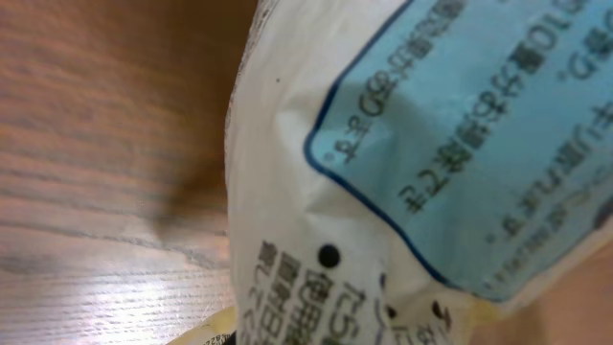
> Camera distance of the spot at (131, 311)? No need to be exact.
17 centimeters.
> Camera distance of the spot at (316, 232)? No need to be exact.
6 centimeters.
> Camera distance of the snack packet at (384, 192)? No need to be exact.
6 centimeters.
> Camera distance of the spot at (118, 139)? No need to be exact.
15 centimeters.
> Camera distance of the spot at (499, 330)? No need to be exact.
34 centimeters.
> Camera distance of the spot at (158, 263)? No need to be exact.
17 centimeters.
